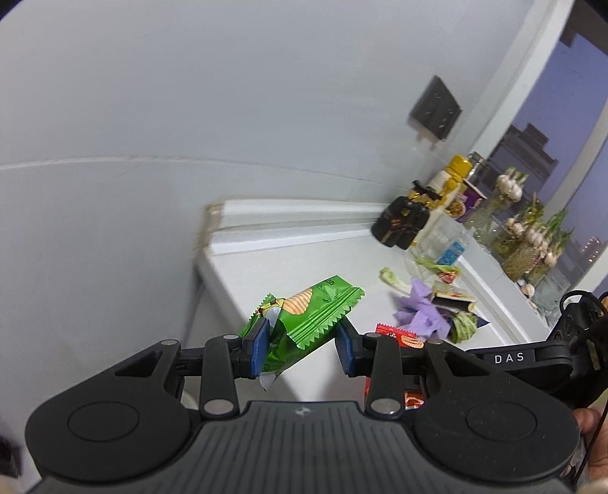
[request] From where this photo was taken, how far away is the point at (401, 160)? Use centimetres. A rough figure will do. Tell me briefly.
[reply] The point at (401, 160) is at a depth of 49 centimetres.
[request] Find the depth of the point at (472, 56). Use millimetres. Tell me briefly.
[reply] The point at (472, 56) is at a depth of 352 millimetres.
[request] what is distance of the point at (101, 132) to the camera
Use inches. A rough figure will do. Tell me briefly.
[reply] The distance between the lens and the point at (101, 132) is 7 inches.
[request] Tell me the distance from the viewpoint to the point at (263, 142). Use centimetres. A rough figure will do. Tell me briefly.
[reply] The camera is separated from the point at (263, 142) by 28 centimetres.
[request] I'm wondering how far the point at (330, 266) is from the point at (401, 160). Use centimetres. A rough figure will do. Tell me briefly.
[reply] The distance separating the point at (401, 160) and the point at (330, 266) is roughly 25 centimetres.
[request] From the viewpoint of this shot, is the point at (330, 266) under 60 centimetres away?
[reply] yes
